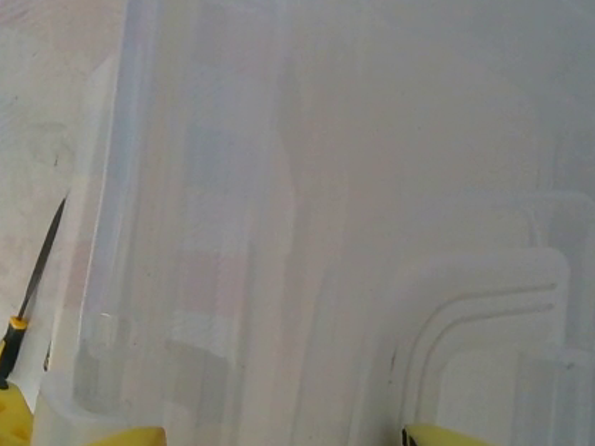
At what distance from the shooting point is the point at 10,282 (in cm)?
50.7

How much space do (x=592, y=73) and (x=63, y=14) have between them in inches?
18.39

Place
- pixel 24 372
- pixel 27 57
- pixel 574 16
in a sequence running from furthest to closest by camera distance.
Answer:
pixel 27 57 → pixel 24 372 → pixel 574 16

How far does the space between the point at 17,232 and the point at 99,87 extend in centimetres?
17.3

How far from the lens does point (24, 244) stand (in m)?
0.50

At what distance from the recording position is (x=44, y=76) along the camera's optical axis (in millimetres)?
523

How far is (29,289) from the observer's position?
480 mm

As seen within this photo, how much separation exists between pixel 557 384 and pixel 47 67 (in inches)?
19.75

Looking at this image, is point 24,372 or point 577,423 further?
point 24,372

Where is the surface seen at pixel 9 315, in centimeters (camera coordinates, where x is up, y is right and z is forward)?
(-8.5, -26.5, 49.9)

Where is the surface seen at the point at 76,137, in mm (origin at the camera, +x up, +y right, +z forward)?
(72, -185, 464)

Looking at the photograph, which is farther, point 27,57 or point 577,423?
point 27,57

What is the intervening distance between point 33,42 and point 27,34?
19mm

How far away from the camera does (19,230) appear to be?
51.1 centimetres

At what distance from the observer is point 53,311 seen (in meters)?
0.45

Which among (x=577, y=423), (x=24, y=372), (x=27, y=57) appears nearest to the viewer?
(x=577, y=423)

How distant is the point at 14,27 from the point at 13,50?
27mm

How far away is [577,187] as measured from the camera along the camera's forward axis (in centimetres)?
20.6

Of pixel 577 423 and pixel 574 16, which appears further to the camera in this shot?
pixel 574 16

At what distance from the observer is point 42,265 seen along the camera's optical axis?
47.0cm

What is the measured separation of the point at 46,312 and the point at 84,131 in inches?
6.04

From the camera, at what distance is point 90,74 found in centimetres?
45.7

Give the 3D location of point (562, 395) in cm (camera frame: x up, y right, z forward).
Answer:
(-6.0, 9.2, 19.5)
